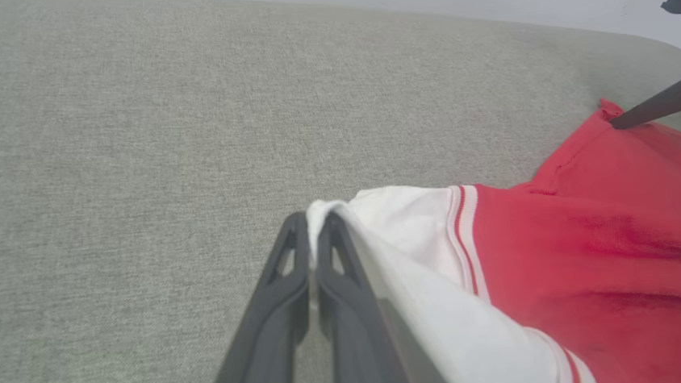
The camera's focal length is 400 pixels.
<question>For this image, is point <510, 257> less than 10 centimetres away from the camera?</question>
<answer>Nope.</answer>
<question>How far into the scene is point <386, 130>, counting from the camera (cm)? No need to be exact. Reply in plain English.</question>
<answer>Looks like 26 centimetres.</answer>
<question>Has point <355, 22> got more than 20 centimetres of space between it and the camera?</question>
<answer>Yep.</answer>
<question>If you measured straight from point <386, 130> to point <355, 22> with a ruler, what would you get (cm)? No need to be exact. Reply in plain English.</question>
<answer>roughly 16 centimetres</answer>
<question>Looking at this photo, what's the depth of point <602, 52> (cm)? No need to be exact. Reply in plain English.</question>
<answer>Its depth is about 45 centimetres.</answer>
<question>Work out how far point <419, 140> is from the camera's viewpoint. (in cm) No need to be exact. Reply in plain English.</question>
<answer>Its depth is about 26 centimetres.</answer>
<question>Please determine how far apart point <419, 140> and point <602, 52> are. (in cm) No need to be exact. Reply in plain English.</question>
<answer>Somewhere around 33 centimetres.</answer>
<question>I'd like the distance from the camera to point <373, 83>. (in cm) No need to be exact. Reply in plain English.</question>
<answer>Looks like 29 centimetres.</answer>
